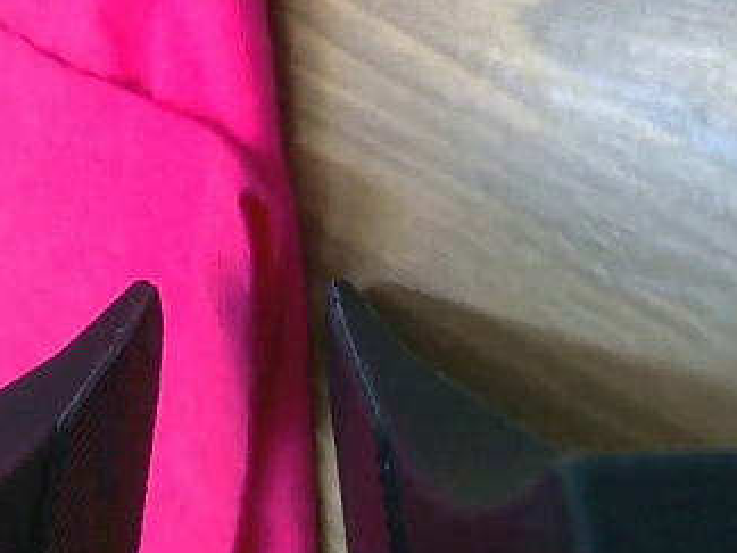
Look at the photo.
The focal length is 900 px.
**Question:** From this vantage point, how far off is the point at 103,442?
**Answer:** 98 mm, roughly.

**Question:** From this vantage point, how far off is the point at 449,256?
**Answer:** 135 mm, roughly.

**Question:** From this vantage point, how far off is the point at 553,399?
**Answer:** 125 mm, roughly.

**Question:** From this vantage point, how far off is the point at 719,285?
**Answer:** 108 mm, roughly.

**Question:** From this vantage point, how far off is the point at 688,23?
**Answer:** 107 mm, roughly.

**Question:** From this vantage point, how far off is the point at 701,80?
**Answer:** 107 mm, roughly.

